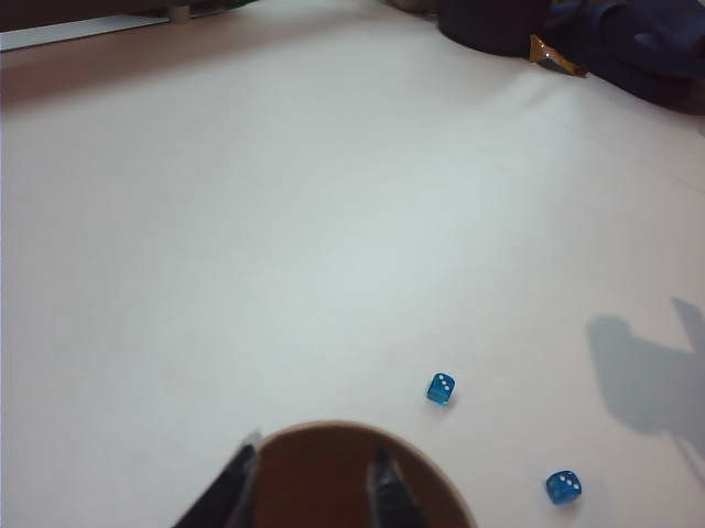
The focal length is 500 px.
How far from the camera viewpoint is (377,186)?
41.2 centimetres

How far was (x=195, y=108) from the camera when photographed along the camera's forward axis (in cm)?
45.2

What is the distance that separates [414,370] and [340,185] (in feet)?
0.589

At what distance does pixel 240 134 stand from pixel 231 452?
0.940 feet

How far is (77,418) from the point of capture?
9.21 inches

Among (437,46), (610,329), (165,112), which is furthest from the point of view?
(437,46)

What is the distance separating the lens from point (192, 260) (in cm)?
31.9

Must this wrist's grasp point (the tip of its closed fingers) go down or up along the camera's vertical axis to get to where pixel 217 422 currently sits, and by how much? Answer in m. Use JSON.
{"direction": "down", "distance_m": 0.039}

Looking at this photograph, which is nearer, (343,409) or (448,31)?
(343,409)

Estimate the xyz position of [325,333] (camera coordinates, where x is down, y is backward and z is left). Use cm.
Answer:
(4.0, -29.3, 2.1)

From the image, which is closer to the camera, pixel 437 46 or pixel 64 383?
pixel 64 383

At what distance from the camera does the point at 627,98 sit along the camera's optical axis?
64.5cm

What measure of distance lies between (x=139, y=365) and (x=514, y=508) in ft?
0.651

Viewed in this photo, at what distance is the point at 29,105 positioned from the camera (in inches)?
16.24

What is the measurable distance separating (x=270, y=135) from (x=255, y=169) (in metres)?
0.055

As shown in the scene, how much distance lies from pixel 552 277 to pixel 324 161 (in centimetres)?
20.6

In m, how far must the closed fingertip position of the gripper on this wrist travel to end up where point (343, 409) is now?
0.169

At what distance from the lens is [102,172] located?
36.7cm

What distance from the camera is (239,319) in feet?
0.953

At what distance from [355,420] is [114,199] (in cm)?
22.8

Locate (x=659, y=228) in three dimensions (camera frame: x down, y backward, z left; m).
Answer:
(-0.032, -0.434, -0.257)

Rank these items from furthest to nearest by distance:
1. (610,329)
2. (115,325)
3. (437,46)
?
(437,46), (610,329), (115,325)

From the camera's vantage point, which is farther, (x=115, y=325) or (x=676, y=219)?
(x=676, y=219)

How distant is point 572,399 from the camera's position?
0.944ft

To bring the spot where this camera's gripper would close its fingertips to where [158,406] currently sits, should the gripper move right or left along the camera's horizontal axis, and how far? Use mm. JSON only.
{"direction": "left", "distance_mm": 90}

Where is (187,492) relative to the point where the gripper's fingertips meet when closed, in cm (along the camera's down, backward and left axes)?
(6.1, -12.4, 6.6)

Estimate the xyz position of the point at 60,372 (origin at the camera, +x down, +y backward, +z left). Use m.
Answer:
(0.053, -0.249, 0.150)
